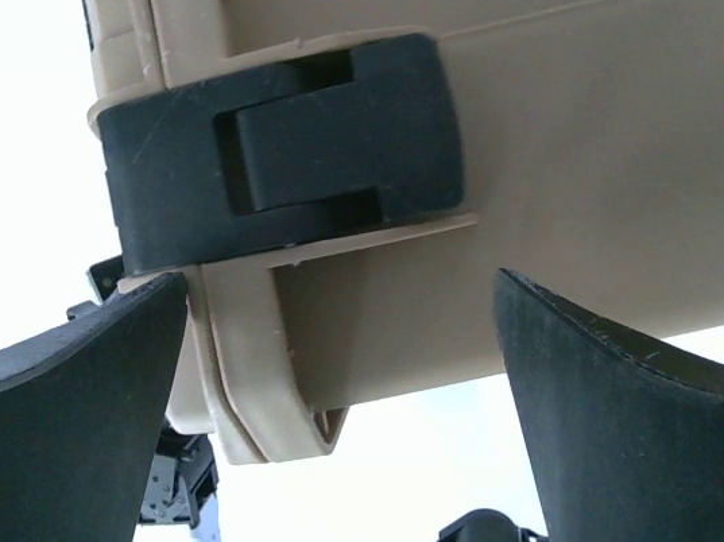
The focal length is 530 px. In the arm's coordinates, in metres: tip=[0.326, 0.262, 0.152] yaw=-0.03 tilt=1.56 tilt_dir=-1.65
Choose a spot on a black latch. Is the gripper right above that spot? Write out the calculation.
Black latch: pixel (329, 144)
Spot straight below the gripper: (333, 272)
Gap right in the picture ≈ -0.033 m
Gap up in the picture ≈ -0.015 m (measured parallel to the ground, though from here the point appears above the landing spot)
Picture right, in the arm's axes = (cos(yaw), sin(yaw)) = (cos(-0.03), sin(-0.03)) = (1.000, -0.030)
Picture up, in the arm's axes = (-sin(yaw), cos(yaw)) = (0.030, 1.000)
Move = gap right × picture right + gap up × picture up = -0.033 × (1.000, -0.030) + (-0.015) × (0.030, 1.000) = (-0.033, -0.014) m
Target = tip + move = (0.326, 0.262) + (-0.033, -0.014) = (0.293, 0.248) m
Distance to move = √((-0.033)² + (-0.014)²) = 0.036 m
Lined up (within 0.02 m)? 0.036 ≥ 0.02, so no
